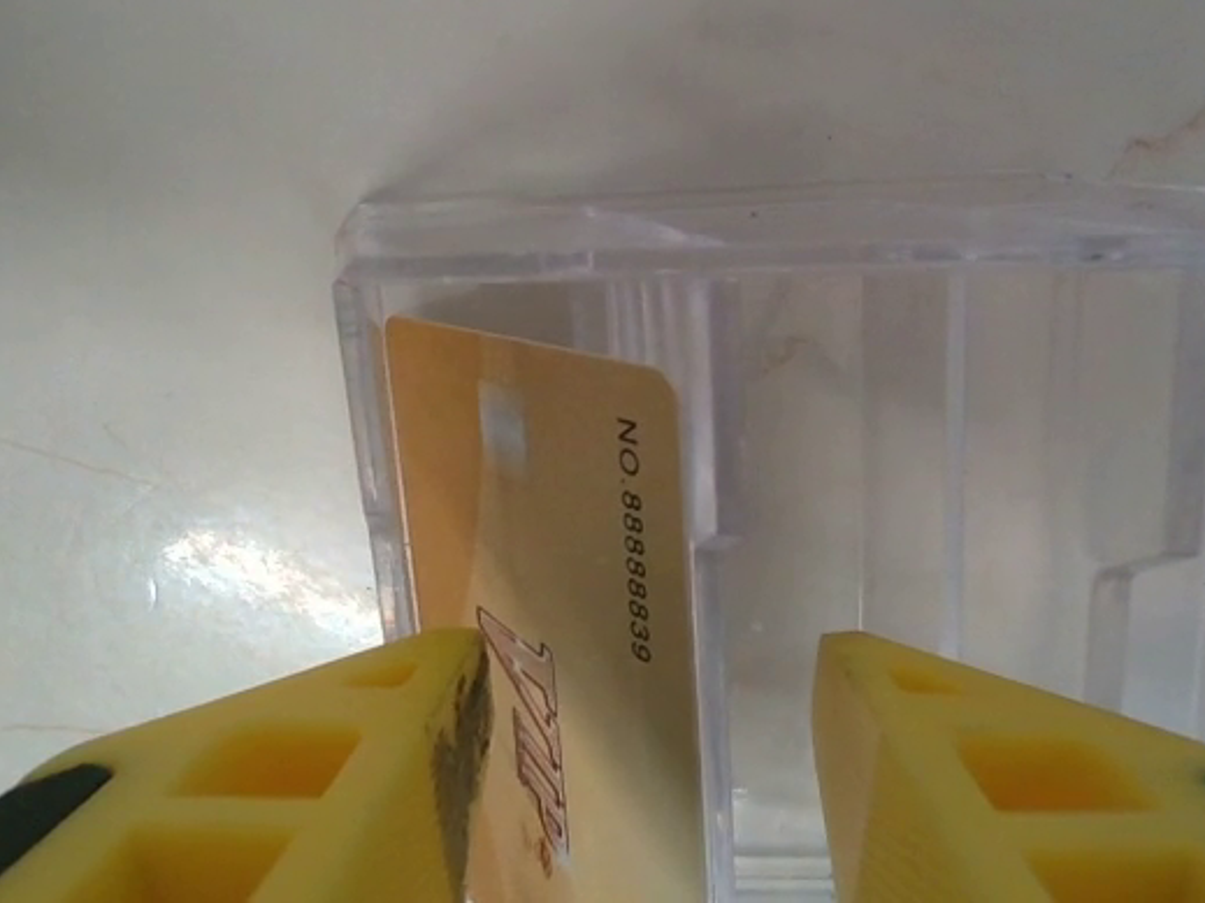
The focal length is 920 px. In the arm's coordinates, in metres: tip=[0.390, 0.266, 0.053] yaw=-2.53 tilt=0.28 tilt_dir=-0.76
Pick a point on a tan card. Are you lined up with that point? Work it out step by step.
Tan card: pixel (539, 474)
Going straight down, the gripper lands at: (654, 672)
Error right in the image ≈ -0.013 m
Error up in the image ≈ 0.020 m
Image right, in the arm's axes = (cos(yaw), sin(yaw)) = (cos(-2.53), sin(-2.53)) = (-0.819, -0.574)
Image up, in the arm's axes = (-sin(yaw), cos(yaw)) = (0.574, -0.819)
Move = error right × image right + error up × image up = -0.013 × (-0.819, -0.574) + 0.020 × (0.574, -0.819) = (0.022, -0.009) m
Target = tip + move = (0.390, 0.266) + (0.022, -0.009) = (0.412, 0.257) m
Distance to move = √(0.022² + (-0.009)²) = 0.024 m
Lined up (within 0.02 m)? 0.024 ≥ 0.02, so no
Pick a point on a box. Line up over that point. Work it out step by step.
Box: pixel (1050, 432)
Going straight down, the gripper lands at: (654, 672)
Error right in the image ≈ 0.052 m
Error up in the image ≈ 0.016 m
Image right, in the arm's axes = (cos(yaw), sin(yaw)) = (cos(-2.53), sin(-2.53)) = (-0.819, -0.574)
Image up, in the arm's axes = (-sin(yaw), cos(yaw)) = (0.574, -0.819)
Move = error right × image right + error up × image up = 0.052 × (-0.819, -0.574) + 0.016 × (0.574, -0.819) = (-0.033, -0.043) m
Target = tip + move = (0.390, 0.266) + (-0.033, -0.043) = (0.357, 0.223) m
Distance to move = √((-0.033)² + (-0.043)²) = 0.054 m
Already lined up (within 0.02 m)? 0.054 ≥ 0.02, so no
